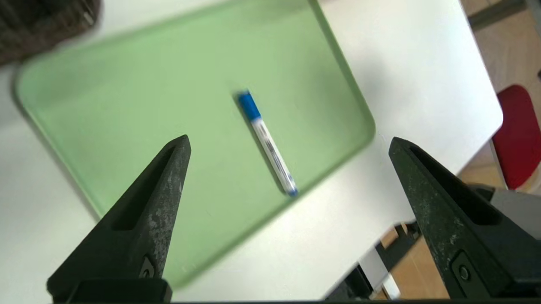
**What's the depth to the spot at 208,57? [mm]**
The spot at 208,57 sits about 338 mm away.

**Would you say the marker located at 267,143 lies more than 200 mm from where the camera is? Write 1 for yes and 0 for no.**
1

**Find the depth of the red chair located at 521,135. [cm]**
126 cm or so.

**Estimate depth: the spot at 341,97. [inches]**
17 in, roughly.

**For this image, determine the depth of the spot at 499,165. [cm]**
Maybe 118 cm.

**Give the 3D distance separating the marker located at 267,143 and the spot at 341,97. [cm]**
Around 16 cm.

